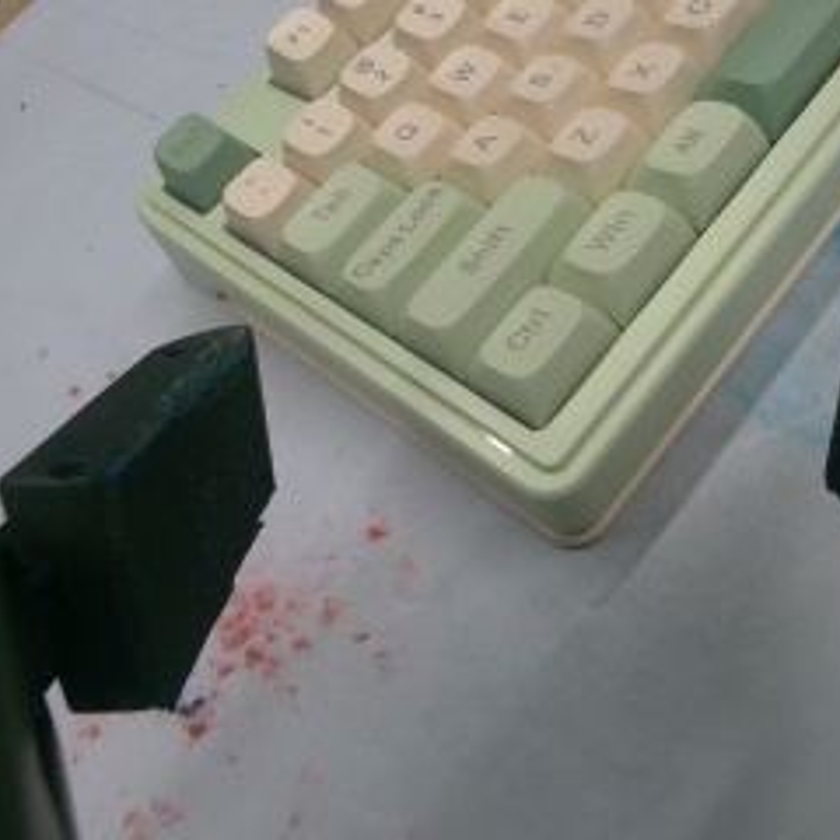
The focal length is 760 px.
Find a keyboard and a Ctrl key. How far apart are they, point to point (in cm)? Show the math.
Keyboard: at (509, 197), depth ≈ 14.4 cm
Ctrl key: at (554, 334), depth ≈ 12.6 cm
Difference in the image plane ≈ 2.9 cm
Depth difference = 14.4 − 12.6 = 1.8 cm
Total distance = √(difference in the image plane² + depth difference²) = √(2.9² + 1.8²) = 3.4 cm
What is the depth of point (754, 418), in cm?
13.9
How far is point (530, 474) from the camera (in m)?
0.13
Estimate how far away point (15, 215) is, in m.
0.26
